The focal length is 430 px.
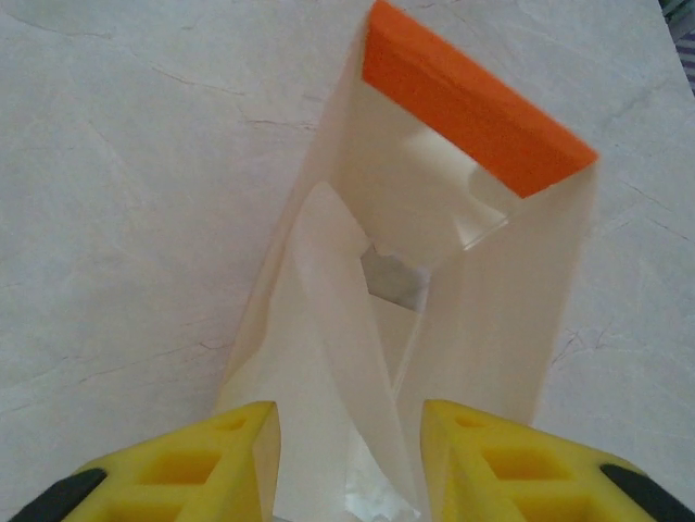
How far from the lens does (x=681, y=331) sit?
0.772 feet

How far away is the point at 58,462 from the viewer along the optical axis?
16.4 centimetres

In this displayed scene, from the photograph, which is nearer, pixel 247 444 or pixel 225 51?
pixel 247 444

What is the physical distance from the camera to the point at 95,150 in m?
0.189

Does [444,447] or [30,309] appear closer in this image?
[444,447]

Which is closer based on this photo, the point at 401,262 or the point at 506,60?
the point at 401,262

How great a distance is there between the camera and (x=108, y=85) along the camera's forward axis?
19.6cm

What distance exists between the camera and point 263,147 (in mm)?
206

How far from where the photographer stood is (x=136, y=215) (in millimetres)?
188

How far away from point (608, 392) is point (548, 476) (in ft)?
0.615

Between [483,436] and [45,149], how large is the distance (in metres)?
0.207

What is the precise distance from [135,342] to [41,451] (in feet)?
0.170

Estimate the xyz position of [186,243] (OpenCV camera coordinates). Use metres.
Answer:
(-0.070, -0.009, 0.190)

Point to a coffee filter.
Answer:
[331, 326]

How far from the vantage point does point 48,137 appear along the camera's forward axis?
0.612 feet

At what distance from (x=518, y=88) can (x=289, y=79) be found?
13.2 centimetres

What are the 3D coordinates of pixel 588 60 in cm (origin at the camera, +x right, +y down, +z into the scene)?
(15.1, -12.4, 25.9)

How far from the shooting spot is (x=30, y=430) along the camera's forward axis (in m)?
0.164
